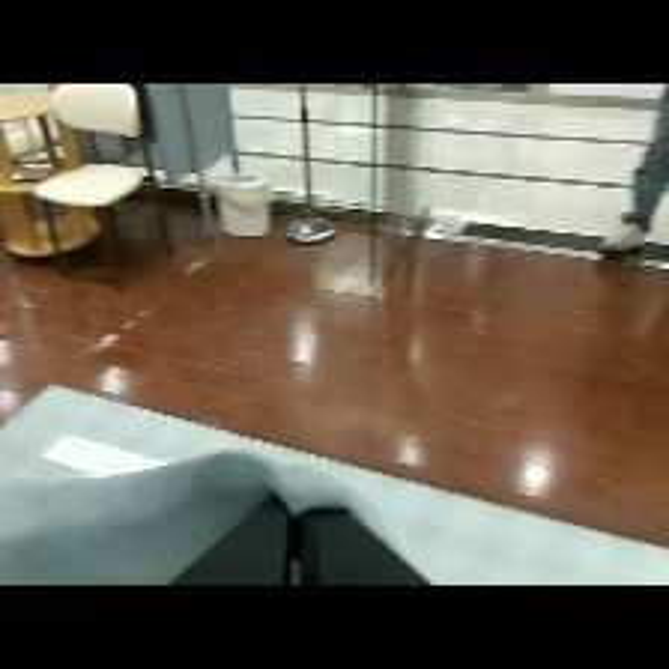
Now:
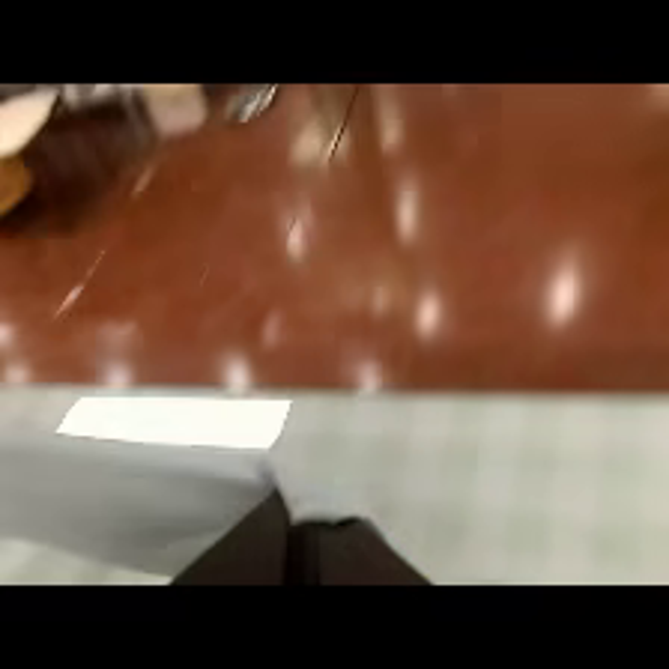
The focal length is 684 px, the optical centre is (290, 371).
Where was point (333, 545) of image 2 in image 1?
on the gripper
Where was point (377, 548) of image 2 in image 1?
on the gripper
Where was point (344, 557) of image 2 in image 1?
on the gripper
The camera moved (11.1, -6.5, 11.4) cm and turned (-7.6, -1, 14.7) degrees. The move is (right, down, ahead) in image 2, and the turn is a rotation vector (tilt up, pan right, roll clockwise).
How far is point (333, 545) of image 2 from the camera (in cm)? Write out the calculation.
Same point in image 1: it moves with the camera, so can't triangulate
Depth ~ 15.7 cm
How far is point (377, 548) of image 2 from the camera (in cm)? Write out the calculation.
Same point in image 1: it moves with the camera, so can't triangulate
Depth ~ 14.7 cm
